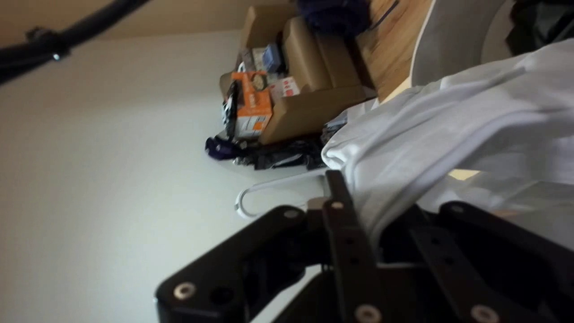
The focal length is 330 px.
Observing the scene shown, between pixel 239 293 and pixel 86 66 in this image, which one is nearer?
pixel 239 293

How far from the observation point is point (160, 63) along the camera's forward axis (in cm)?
218.6

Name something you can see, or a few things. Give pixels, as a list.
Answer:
- white shorts (448,121)
- armchair (309,58)

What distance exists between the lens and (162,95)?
6.980 ft

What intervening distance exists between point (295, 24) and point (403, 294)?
2119 millimetres

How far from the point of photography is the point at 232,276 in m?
0.09

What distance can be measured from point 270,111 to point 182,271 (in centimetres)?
187.4

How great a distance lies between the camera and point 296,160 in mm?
2260

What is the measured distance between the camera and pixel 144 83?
2.11m

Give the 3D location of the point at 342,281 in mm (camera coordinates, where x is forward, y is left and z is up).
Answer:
(81, -13, -29)

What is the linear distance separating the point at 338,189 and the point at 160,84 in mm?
2233

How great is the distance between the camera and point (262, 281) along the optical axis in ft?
0.35

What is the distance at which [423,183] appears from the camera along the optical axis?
0.13m

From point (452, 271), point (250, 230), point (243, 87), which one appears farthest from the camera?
point (243, 87)

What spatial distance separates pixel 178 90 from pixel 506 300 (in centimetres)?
229.1

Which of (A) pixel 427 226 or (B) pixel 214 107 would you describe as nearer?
(A) pixel 427 226

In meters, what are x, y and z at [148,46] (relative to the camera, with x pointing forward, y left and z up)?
(2.193, 0.935, 0.772)

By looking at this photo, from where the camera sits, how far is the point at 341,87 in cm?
199.2
